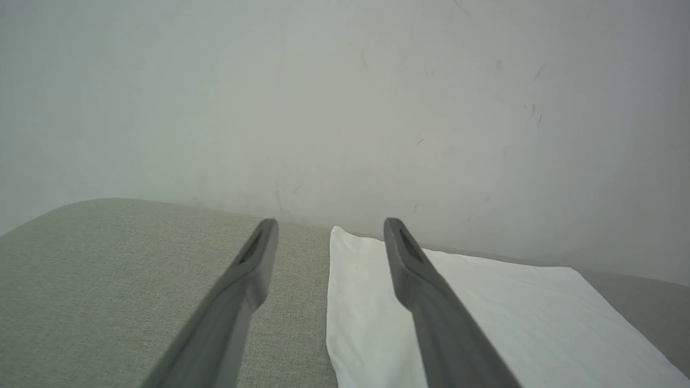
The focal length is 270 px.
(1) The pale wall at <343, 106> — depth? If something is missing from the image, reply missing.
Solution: 44.2 centimeters.
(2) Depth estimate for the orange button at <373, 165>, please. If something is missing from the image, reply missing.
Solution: missing
